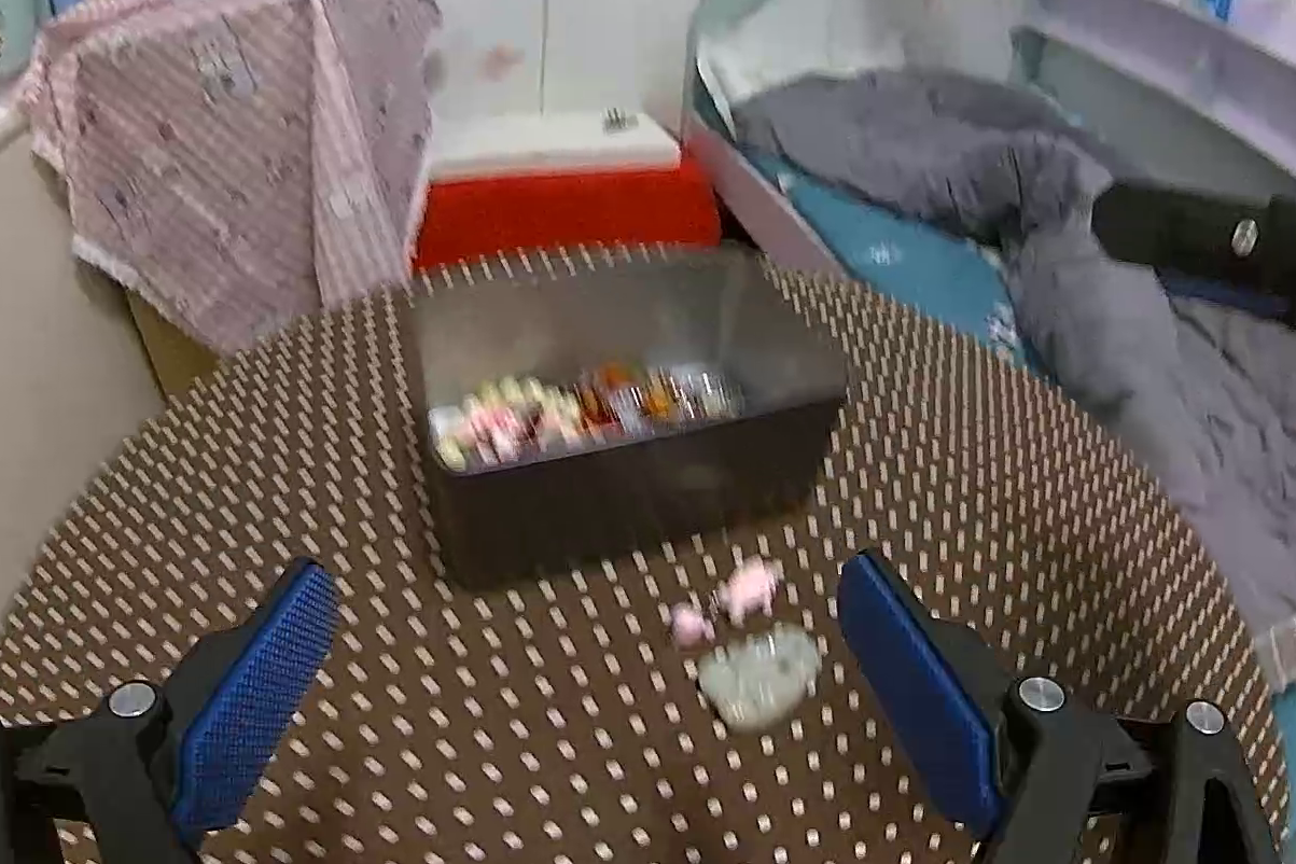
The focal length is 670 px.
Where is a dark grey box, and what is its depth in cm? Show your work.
Pixel: (693, 306)
Opposite edges: (606, 267), (659, 543)
Apparent span = √((659 − 606)² + (543 − 267)²) = 281 px
Physical span ≈ 11.1 cm
Distance = focal length × physical span / apparent span = 670 × 11.1 / 281 = 26.5 cm
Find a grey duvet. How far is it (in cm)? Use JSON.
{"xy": [879, 126], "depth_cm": 123.6}
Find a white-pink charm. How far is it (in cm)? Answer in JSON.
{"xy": [747, 594], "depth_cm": 21.7}
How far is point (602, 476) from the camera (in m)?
0.202
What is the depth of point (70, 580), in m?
0.205
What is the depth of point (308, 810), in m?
0.157
